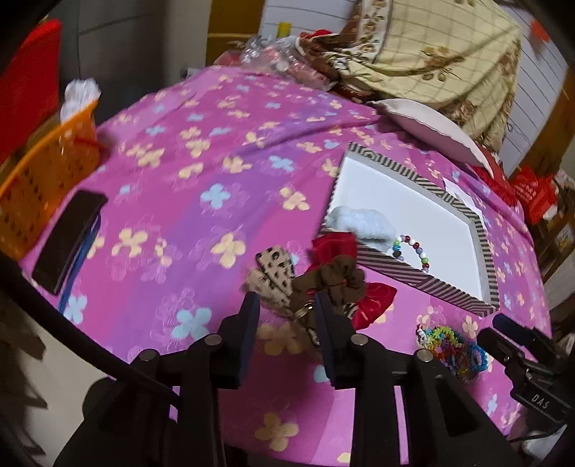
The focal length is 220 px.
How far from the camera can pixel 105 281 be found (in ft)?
0.595

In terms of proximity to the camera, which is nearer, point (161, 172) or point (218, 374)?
point (218, 374)

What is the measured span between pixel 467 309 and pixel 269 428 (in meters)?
0.316

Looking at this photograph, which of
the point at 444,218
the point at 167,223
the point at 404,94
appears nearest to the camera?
the point at 167,223

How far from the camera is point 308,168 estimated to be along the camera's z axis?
13.34 inches

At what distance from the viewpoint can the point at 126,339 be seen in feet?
0.516

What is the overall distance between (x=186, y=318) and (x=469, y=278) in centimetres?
42.5

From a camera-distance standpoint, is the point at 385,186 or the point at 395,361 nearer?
the point at 395,361

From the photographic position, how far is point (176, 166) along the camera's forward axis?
285 mm

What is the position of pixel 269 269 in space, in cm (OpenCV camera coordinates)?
(-1.8, 2.8, 21.7)

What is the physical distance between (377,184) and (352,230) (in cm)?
17.4

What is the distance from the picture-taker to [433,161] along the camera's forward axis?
49.1cm

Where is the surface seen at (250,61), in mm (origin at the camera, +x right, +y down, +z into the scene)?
(-140, -668, 612)

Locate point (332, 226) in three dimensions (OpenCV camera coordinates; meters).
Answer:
(0.050, -0.017, 0.245)

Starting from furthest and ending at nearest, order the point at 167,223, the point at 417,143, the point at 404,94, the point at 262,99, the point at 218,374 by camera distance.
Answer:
the point at 404,94, the point at 417,143, the point at 262,99, the point at 167,223, the point at 218,374

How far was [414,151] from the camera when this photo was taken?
0.504m

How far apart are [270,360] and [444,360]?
21.7 centimetres

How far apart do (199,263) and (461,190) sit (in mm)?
640

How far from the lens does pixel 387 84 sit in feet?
2.228

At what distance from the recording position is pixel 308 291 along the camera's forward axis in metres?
0.185

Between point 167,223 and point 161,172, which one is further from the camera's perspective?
point 161,172

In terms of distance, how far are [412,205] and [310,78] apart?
68.0 centimetres

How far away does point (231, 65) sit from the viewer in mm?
665
